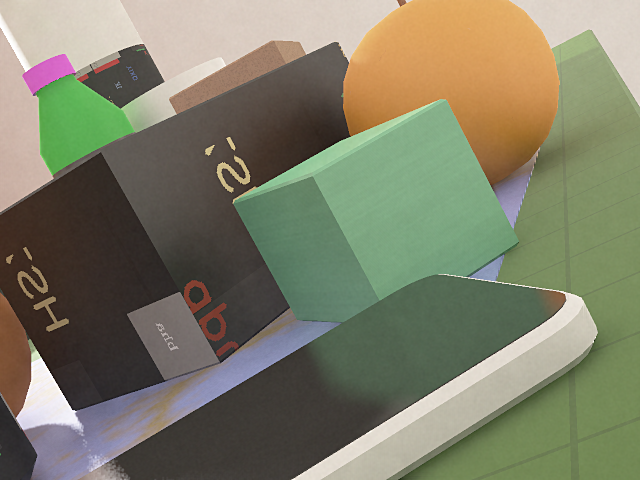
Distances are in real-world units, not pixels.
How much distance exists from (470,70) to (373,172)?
91mm

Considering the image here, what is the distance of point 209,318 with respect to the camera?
0.926 ft

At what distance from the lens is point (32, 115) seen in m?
4.224

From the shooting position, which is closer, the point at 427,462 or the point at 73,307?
the point at 427,462

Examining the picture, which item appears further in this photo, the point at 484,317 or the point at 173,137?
the point at 173,137

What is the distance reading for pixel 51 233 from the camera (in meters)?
0.298

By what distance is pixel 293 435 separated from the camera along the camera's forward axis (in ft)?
0.503

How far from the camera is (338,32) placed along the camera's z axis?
12.590ft

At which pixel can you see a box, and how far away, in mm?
[164,236], 279 mm

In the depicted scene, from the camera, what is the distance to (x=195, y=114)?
30.3cm

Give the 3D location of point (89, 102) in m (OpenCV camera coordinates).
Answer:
(-0.140, -0.083, 0.593)

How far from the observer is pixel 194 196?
292 mm

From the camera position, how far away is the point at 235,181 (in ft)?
1.006

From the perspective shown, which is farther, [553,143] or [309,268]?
[553,143]

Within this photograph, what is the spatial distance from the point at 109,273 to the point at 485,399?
17.5cm

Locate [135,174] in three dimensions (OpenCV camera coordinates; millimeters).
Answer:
(-52, -19, 278)

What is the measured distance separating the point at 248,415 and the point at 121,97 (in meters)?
0.563
